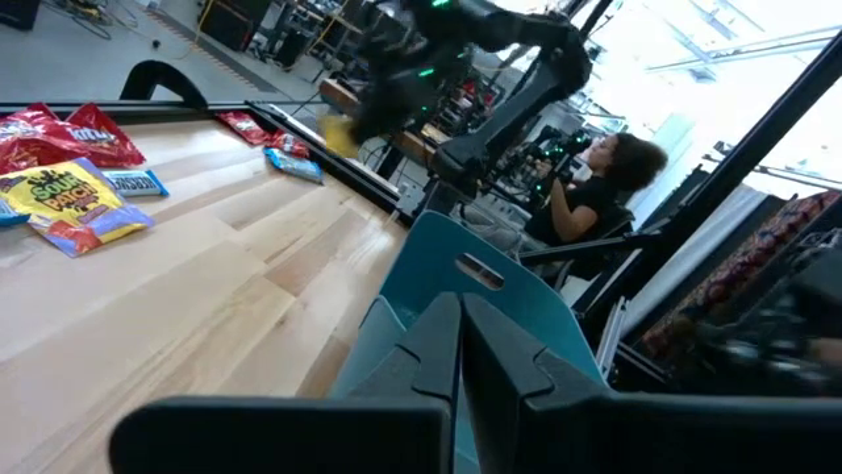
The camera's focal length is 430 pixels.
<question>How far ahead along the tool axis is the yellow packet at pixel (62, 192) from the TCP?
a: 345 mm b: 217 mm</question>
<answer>b</answer>
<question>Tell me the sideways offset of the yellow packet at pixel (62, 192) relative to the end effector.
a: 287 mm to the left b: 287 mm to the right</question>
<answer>a</answer>
